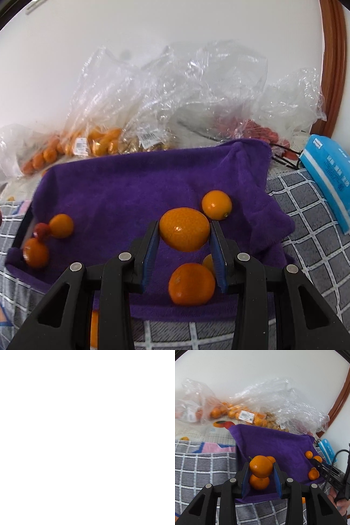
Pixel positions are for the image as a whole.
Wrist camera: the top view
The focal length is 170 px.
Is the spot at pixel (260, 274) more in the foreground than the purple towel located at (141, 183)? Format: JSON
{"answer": true}

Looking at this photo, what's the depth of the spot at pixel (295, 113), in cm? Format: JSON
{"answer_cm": 27.0}

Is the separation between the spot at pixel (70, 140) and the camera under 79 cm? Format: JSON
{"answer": true}

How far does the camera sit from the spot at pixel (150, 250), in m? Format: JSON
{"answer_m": 0.084}

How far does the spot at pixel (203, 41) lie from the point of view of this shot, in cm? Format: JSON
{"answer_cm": 26.8}

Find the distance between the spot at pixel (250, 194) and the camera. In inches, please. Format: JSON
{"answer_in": 6.7}

